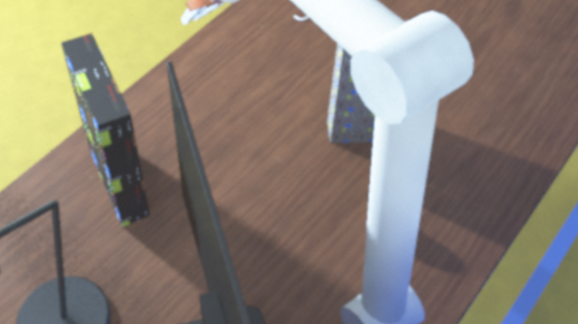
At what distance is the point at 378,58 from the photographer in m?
0.779

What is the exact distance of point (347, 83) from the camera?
1472mm

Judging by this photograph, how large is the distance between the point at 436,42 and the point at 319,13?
17.3 cm

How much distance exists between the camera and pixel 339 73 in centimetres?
145.4

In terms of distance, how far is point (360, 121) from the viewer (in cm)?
157.5

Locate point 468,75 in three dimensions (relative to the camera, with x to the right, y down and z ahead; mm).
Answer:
(192, -92, 822)

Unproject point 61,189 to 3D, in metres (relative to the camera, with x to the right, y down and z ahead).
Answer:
(-0.447, 0.053, 1.540)

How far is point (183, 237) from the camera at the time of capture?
4.895 feet

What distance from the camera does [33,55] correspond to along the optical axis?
2775 millimetres

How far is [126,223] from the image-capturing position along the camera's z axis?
149.4cm

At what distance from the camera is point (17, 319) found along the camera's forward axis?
4.503ft

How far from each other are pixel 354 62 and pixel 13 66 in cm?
219.9

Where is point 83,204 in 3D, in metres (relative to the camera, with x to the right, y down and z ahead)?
(-0.397, 0.082, 1.523)

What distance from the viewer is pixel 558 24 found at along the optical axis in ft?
6.090

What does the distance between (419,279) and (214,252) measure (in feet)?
1.820

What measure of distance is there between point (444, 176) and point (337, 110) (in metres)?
0.263
